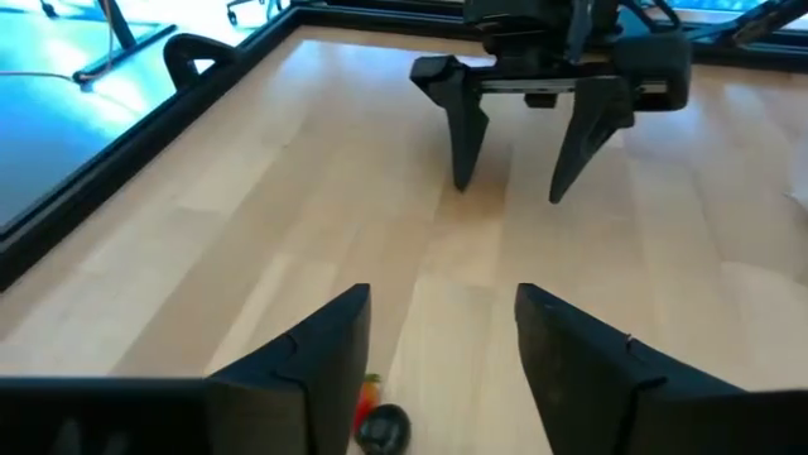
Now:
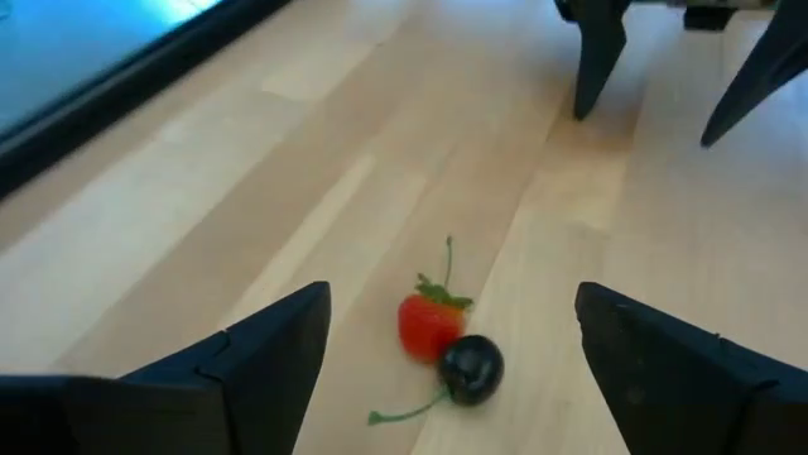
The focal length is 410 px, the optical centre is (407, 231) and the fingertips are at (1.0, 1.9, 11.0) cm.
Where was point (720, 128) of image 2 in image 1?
[559, 190]
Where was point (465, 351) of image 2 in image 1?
[376, 420]
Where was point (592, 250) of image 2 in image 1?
[481, 306]
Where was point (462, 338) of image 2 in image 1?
[376, 408]
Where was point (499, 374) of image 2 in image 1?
[407, 435]
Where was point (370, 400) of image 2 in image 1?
out of view
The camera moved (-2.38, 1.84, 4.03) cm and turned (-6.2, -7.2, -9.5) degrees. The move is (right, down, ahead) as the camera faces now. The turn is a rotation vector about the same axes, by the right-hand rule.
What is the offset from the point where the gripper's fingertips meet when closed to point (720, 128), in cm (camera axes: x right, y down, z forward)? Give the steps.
Match in image 1: (559, 190)
Lens distortion: small
Corrected for the turn = (559, 190) rotated by (6.2, 7.2, 9.5) degrees = (632, 173)
Disparity in x = 632 − 720 = -88 px
Pixels from centre = 632 − 407 = 225 px
Depth = (focal length × move right − pixels from centre × move ahead) ÷ disparity = (410 × (-2.38) − 225 × 4.03) ÷ (-88) = (-975.8 − 906.75) ÷ (-88) = -1882.55 ÷ (-88) = 21.4 cm
Right of the camera ≈ 16.5 cm
Down from the camera ≈ -5.5 cm
Offset = (right, down, depth) − fingertips = (16.5, -5.5, 21.4) − (1.0, 1.9, 11.0) = (15.5, -7.4, 10.4) cm
Between the fingers? no
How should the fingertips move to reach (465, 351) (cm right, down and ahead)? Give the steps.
Match in image 1: (376, 420)
Lens distortion: small
Corrected for the turn = (376, 420) rotated by (6.2, 7.2, 9.5) degrees = (402, 365)
Disparity in x = 402 − 465 = -63 px
Pixels from centre = 402 − 407 = -5 px
Depth = (focal length × move right − pixels from centre × move ahead) ÷ disparity = (410 × (-2.38) − (-5) × 4.03) ÷ (-63) = (-975.8 − (-20.15)) ÷ (-63) = -955.65 ÷ (-63) = 15.2 cm
Right of the camera = (x − centre x) × depth ÷ focal length = (465 − 407) × 15.2 ÷ 410 = 2.2 cm
Down from the camera = (y − centre y) × depth ÷ focal length = (351 − 231) × 15.2 ÷ 410 = 4.4 cm
Offset = (right, down, depth) − fingertips = (2.2, 4.4, 15.2) − (1.0, 1.9, 11.0) = (1.2, 2.5, 4.2) cm
Between the fingers? no
